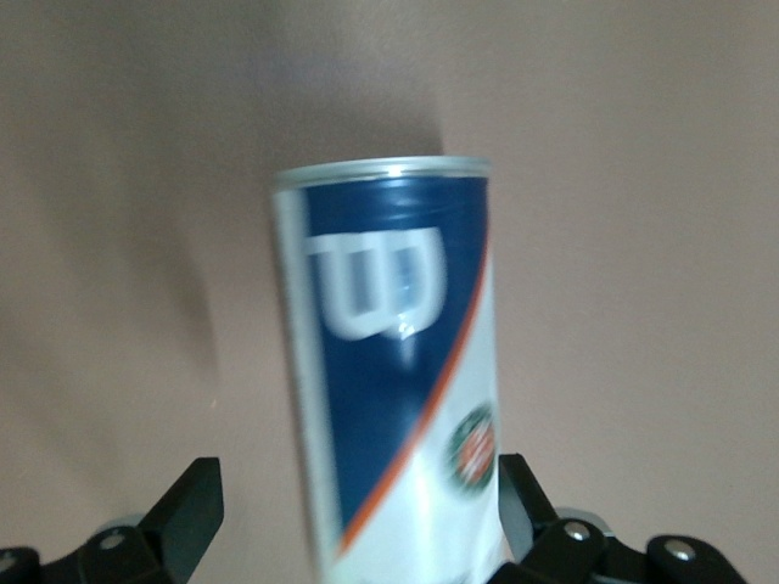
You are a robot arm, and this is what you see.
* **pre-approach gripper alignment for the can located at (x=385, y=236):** Right 0.9 centimetres, up 7.9 centimetres.
